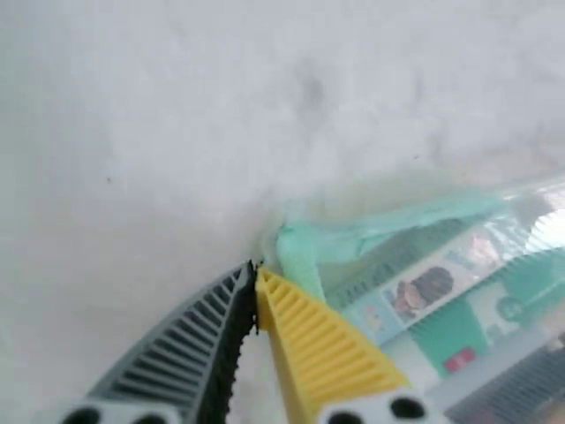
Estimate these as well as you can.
### Looking at this photo, what's the depth of the spot at pixel x=163, y=203, in mm? Return JSON.
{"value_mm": 124}

### Work out how far the spot at pixel x=77, y=292 is from the camera's viewpoint. I need it in mm. Return JSON.
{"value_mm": 134}

### What's the camera's distance to the spot at pixel x=280, y=200, in mm? Return JSON.
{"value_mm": 126}

### For the spot at pixel x=131, y=45 and the spot at pixel x=116, y=321, which is farther from the camera? Return JSON.
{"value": "spot at pixel x=116, y=321"}

